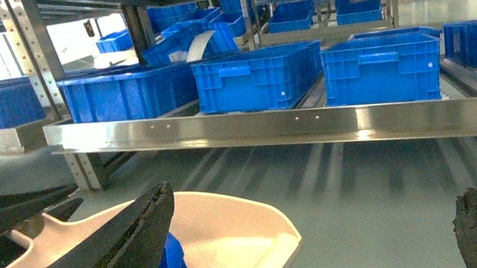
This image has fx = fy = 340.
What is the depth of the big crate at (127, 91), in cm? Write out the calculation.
Actual size ≈ 16.3 cm
Opposite edges: (125, 71), (131, 119)
Size in pixels = sqrt((131 - 125)^2 + (119 - 71)^2) = 48 px
Distance = focal length * actual size / size in pixels = 340 * 16.3 / 48 = 115.5 cm
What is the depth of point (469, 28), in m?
1.293
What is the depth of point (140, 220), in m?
0.082
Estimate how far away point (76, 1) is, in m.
1.363
